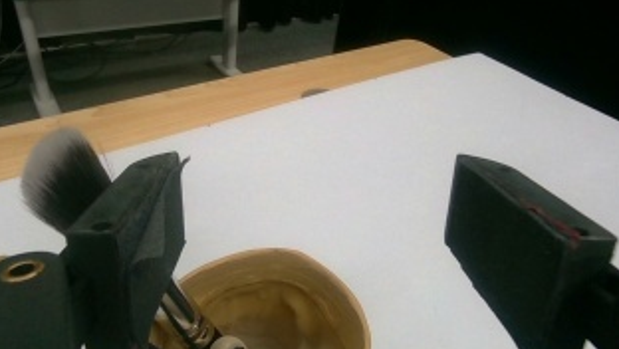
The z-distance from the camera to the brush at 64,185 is 9 cm.
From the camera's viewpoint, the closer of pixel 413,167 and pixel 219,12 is pixel 413,167.
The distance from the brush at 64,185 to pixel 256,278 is 10 cm.
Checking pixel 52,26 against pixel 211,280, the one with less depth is pixel 211,280.
